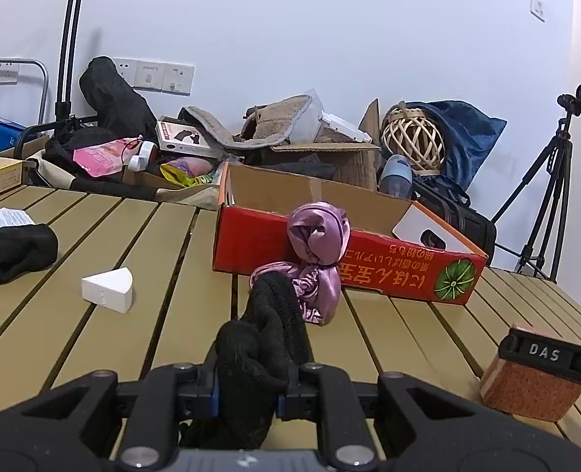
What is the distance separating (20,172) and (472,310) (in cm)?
71.0

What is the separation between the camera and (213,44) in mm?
965

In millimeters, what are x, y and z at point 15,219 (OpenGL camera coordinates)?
(-339, 27, -365)

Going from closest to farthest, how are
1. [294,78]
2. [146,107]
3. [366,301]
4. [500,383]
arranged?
[500,383], [366,301], [146,107], [294,78]

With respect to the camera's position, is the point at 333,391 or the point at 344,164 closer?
the point at 333,391

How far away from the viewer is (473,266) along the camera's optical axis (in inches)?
16.40

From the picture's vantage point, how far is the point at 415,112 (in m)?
0.986

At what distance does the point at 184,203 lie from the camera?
577mm

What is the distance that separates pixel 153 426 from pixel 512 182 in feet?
4.992

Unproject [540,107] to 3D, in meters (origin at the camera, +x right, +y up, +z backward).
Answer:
(1.009, 0.519, -1.153)

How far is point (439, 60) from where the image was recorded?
105.5cm

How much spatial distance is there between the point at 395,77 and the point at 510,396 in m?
1.046

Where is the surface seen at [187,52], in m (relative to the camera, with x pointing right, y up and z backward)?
(-0.289, 0.548, -0.963)

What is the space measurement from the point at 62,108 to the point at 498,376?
3.144 feet

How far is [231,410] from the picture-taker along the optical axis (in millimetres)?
105

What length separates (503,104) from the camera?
3.718 feet

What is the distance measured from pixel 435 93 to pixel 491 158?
1.112ft

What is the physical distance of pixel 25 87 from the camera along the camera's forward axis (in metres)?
0.886

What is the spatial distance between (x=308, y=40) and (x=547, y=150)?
822mm

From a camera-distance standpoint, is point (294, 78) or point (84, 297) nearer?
point (84, 297)

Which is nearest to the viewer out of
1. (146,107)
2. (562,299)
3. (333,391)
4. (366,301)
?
(333,391)

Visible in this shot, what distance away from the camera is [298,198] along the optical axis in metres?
0.594
